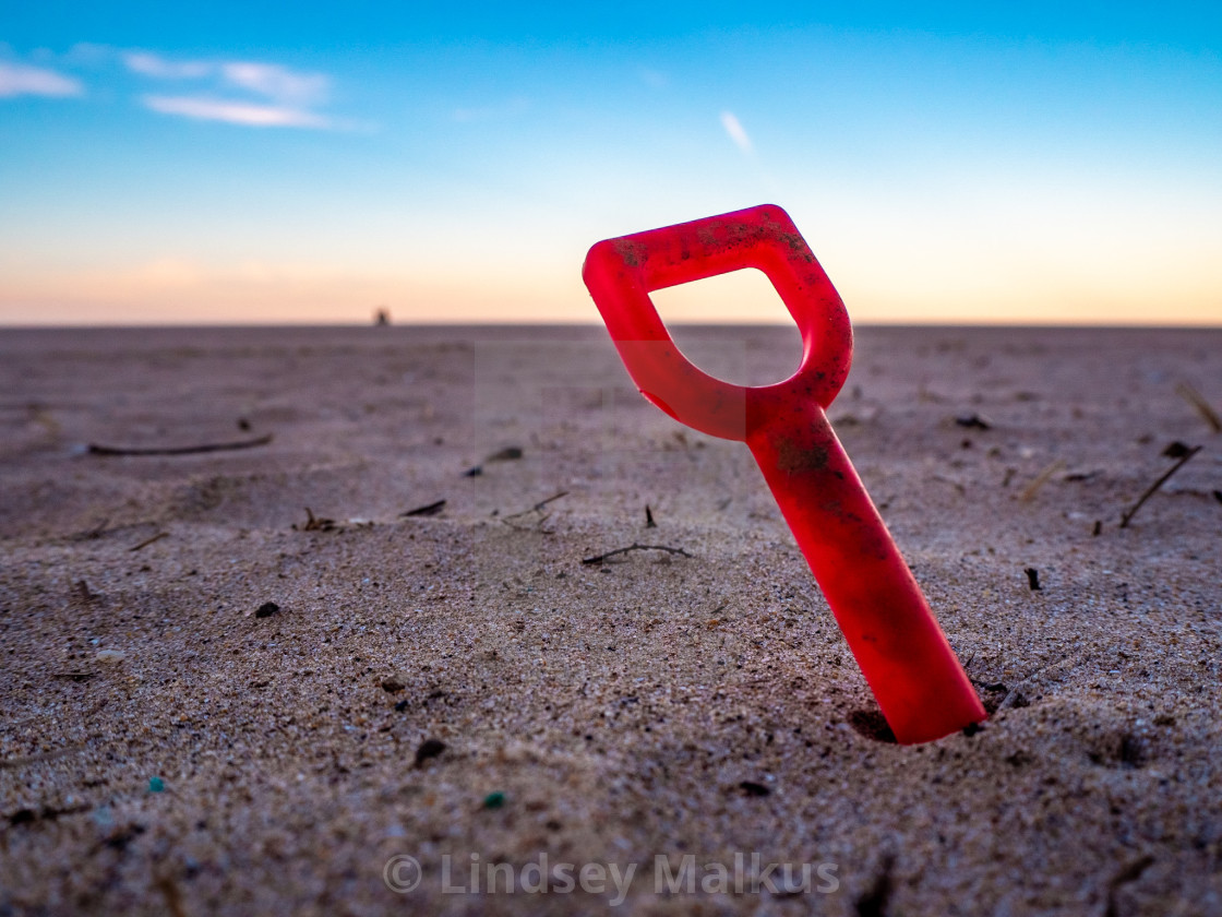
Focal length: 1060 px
<question>Find the distance between point [801, 298] and the camera. I need it in mm. Just the number.</question>
<answer>339</answer>
<question>How far does the red plastic shovel lie from the point of view of this shot? I need it in mm. Just the number.</question>
<answer>312</answer>
<question>How far off is the d-shaped handle from whoever took this picture? I need it in mm. Just the number.</question>
<answer>342</answer>
<question>Taking 420 millimetres as the threshold, is the red shovel shaft beyond it from the camera?</question>
<answer>nope</answer>
<question>How far do you reckon the red plastic shovel @ [791, 444] is from point [693, 248]? I need it in mm. Just the number.</question>
<answer>73</answer>
<question>How distant is the d-shaped handle @ [711, 258] from the red shovel shaft @ [862, 576]? I need it in mm. Just the number.</question>
<answer>113</answer>
